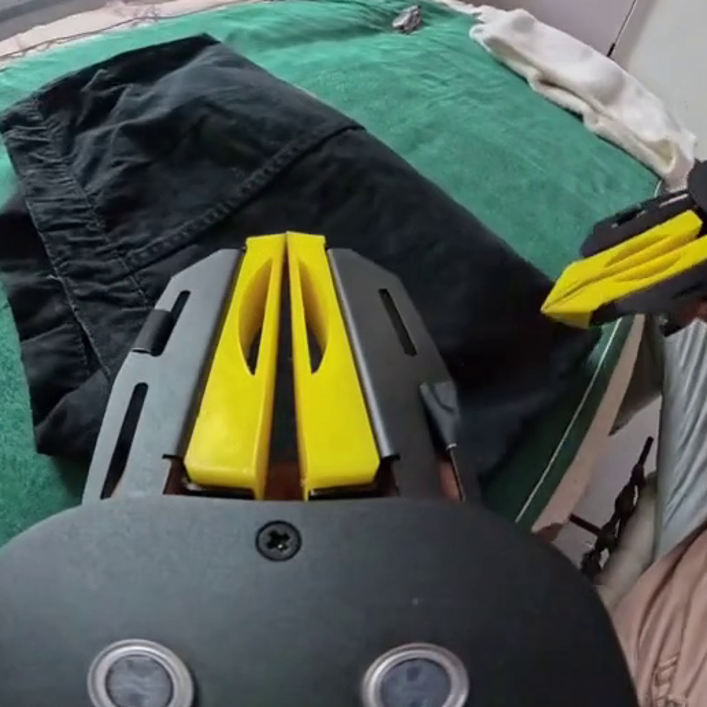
Determine whether the white towel located at [588, 84] is positioned at a distance of less than 100 centimeters from the camera.
Answer:
yes
Determine whether the black jacket located at [204, 193] is positioned at a distance of less than 60 centimeters from the camera.
Answer:
yes
Determine whether the point at [29, 47] is positioned at a distance of less than 20 centimeters from the camera.
Answer:
no
Determine whether the point at [365, 307] is positioned at a distance of less than 7 centimeters from the camera.
Answer:
no
Determine whether the point at [99, 140] is positioned at a distance of less than 16 centimeters from the camera.
Answer:
no
Determine whether the point at [185, 365] is positioned at a distance of less than 4 centimeters from the camera.
Answer:
no
